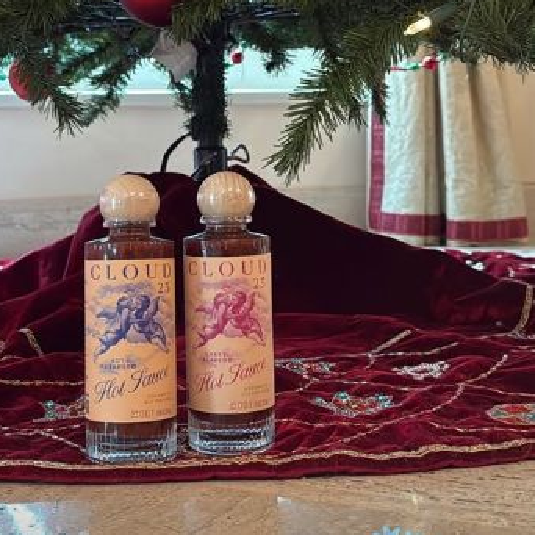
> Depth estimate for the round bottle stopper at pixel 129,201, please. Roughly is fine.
Around 89 cm.
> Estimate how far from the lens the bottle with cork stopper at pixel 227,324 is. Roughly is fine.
It's about 88 cm away.
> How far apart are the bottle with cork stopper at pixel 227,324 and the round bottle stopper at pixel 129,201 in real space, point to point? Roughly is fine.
The distance is about 10 cm.
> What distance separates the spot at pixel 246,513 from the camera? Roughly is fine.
Maybe 82 cm.
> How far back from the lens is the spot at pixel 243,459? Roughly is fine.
Its depth is about 89 cm.
